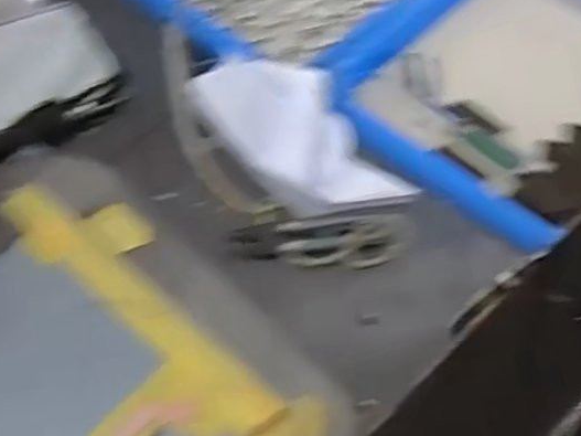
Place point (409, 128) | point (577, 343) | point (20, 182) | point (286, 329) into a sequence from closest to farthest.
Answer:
point (577, 343), point (286, 329), point (20, 182), point (409, 128)

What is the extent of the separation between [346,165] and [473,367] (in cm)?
19.5

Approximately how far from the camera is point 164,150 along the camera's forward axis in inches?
19.47

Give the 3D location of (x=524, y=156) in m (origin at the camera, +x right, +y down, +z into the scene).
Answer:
(0.168, -0.045, 0.522)

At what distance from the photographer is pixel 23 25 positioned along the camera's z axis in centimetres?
53.0

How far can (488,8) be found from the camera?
24.70 inches

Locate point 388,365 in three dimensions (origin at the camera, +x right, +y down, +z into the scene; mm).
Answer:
(56, 85, 412)

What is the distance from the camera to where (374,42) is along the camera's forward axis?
584mm

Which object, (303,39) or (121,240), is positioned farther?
(303,39)

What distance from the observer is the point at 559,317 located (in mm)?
323

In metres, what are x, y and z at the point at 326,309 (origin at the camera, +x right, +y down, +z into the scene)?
(0.022, 0.055, 0.429)

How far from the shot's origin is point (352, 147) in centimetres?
47.9

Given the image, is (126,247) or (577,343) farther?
(126,247)

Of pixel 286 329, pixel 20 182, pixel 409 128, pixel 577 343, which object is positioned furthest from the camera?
pixel 409 128

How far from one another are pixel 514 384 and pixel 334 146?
0.214m

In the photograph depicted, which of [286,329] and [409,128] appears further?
[409,128]

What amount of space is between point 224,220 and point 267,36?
18.5 centimetres

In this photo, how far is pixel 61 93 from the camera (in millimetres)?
493

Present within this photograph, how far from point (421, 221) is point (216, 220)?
0.433ft

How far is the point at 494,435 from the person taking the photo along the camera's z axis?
1.004ft

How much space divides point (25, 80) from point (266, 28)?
0.197m

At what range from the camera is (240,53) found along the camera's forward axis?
0.539 metres

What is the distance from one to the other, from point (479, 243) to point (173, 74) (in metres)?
0.246
